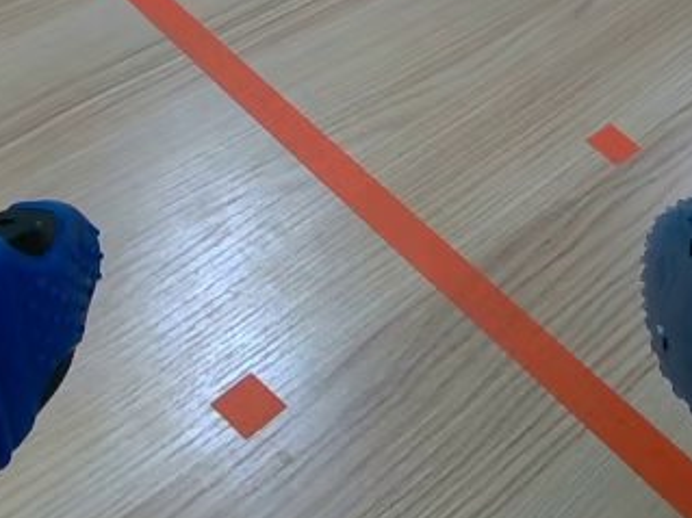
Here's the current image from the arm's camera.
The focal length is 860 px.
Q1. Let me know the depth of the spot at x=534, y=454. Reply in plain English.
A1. Somewhere near 31.5cm.

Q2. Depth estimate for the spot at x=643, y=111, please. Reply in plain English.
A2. Somewhere near 42.5cm.

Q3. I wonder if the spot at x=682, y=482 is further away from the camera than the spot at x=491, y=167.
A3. no

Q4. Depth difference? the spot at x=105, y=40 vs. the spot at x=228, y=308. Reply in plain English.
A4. The spot at x=105, y=40 is farther by 8.8cm.

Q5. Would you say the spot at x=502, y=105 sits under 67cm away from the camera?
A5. yes

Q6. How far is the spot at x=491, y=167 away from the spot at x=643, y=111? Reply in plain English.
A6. Roughly 9.1cm.

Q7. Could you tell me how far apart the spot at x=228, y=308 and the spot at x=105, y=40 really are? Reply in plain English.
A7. The distance is about 17.7cm.

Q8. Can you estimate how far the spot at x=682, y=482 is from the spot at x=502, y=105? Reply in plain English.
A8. I get 19.4cm.

